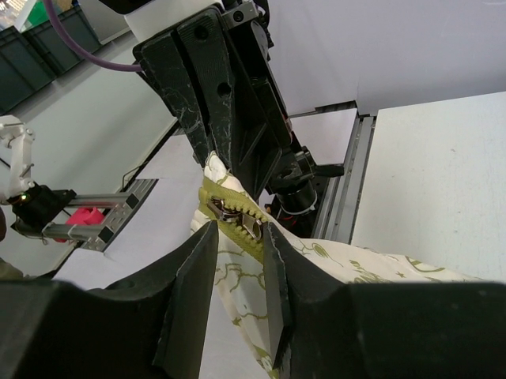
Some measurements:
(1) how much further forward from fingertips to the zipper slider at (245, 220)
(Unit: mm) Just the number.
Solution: 12
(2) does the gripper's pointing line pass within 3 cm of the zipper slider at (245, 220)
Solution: yes
